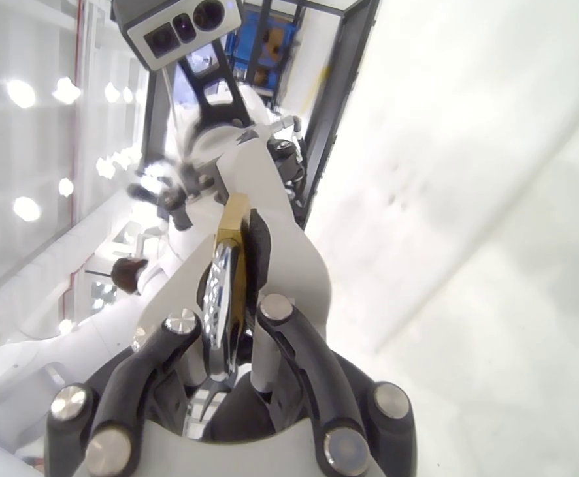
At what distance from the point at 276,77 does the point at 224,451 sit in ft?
14.382

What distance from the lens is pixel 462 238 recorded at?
0.795 feet

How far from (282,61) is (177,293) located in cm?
437.3

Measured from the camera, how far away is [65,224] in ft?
17.293

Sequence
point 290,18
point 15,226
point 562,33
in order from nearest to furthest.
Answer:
point 562,33, point 290,18, point 15,226

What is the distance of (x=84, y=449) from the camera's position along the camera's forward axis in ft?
0.192

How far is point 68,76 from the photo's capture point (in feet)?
14.757

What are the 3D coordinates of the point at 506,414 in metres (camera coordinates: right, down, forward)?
(0.119, 0.097, 0.184)

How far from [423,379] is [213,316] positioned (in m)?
0.220

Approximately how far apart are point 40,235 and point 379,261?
242.90 inches

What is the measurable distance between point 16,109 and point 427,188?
216.44 inches

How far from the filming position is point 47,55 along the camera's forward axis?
4024 millimetres

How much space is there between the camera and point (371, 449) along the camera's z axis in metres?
0.069

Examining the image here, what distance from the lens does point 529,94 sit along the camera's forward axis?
0.693 ft

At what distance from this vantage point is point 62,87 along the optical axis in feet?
14.551

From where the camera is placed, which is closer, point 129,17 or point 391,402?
point 391,402

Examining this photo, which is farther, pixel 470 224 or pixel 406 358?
pixel 406 358

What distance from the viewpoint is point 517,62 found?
0.733 feet

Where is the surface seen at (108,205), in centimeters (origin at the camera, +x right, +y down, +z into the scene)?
(-358.5, -67.9, 580.8)

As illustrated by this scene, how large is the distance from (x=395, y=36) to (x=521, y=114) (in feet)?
0.830

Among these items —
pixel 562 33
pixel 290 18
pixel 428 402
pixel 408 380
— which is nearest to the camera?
pixel 562 33

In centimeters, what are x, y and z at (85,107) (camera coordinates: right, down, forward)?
(-340.3, -223.5, 478.8)

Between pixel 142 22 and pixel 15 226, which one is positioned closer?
pixel 142 22
